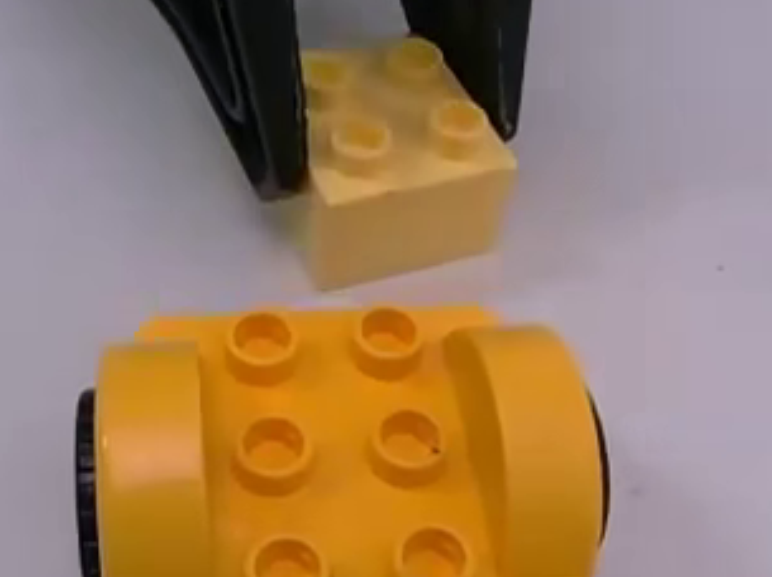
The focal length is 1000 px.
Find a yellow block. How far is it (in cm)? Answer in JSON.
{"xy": [408, 191], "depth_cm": 14.9}
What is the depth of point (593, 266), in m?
0.169
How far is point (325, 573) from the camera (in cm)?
10.7
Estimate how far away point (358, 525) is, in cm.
11.4
